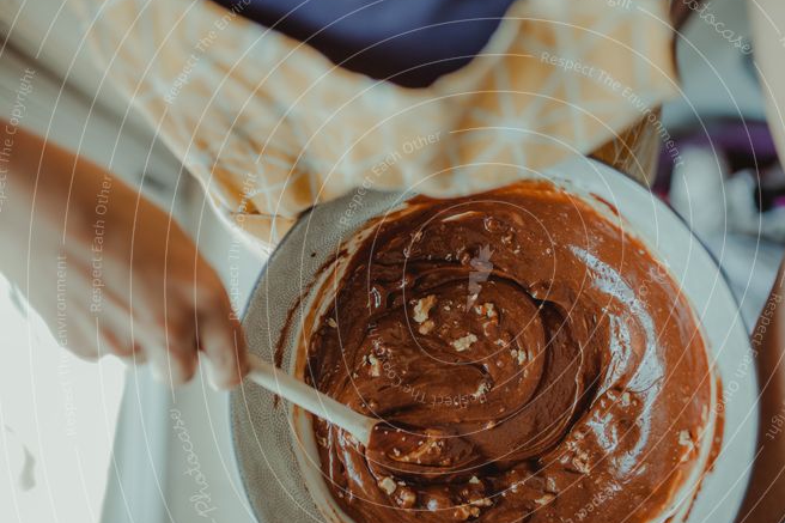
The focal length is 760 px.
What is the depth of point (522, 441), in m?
0.378
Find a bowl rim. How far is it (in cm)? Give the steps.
Location: (746, 390)
Edges: (247, 300), (756, 430)
Size in the image = √((756 − 247)² + (430 − 300)²) = 525 px
Real size ≈ 26.0 cm
Depth = focal length × real size ÷ size in the image = 760 × 26.0 ÷ 525 = 37.6 cm
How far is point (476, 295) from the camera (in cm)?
38.0
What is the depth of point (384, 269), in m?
0.380
